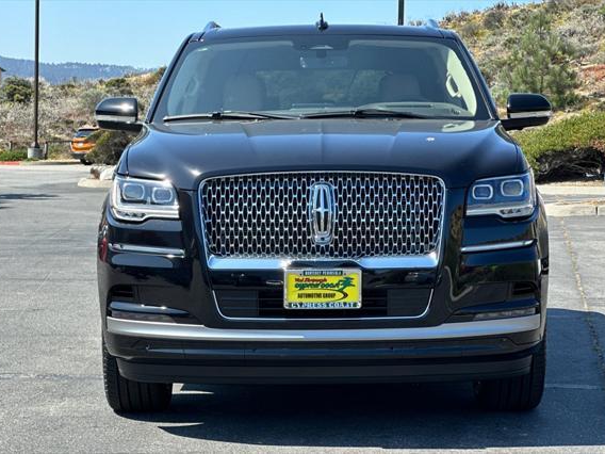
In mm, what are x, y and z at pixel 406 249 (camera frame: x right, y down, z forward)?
(449, 99, 5365)

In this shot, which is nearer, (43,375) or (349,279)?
(349,279)

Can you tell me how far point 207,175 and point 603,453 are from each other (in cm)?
209

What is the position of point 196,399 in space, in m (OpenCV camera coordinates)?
(-0.55, 0.89, 6.44)

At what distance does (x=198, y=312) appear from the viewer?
5.31 m

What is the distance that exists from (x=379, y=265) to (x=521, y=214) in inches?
27.3

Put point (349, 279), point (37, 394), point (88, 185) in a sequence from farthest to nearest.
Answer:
point (88, 185) > point (37, 394) > point (349, 279)

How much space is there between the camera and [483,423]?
5848mm

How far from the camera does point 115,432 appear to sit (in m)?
5.70

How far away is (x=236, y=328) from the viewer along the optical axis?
5.28 metres

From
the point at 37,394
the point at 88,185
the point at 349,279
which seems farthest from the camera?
the point at 88,185

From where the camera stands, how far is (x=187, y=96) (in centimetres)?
699

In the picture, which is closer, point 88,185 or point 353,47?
point 353,47

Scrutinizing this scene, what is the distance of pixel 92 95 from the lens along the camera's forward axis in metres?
69.9

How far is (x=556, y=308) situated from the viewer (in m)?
9.38

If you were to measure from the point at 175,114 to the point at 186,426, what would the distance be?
1.85m

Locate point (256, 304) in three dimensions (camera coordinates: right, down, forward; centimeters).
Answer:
(-20, 33, 527)

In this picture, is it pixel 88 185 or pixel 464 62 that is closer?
pixel 464 62

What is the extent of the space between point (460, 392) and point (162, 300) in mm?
1969

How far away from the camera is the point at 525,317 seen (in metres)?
5.40

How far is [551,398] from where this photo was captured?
6381mm

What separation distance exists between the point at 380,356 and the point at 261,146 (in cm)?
110

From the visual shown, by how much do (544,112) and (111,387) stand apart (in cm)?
302
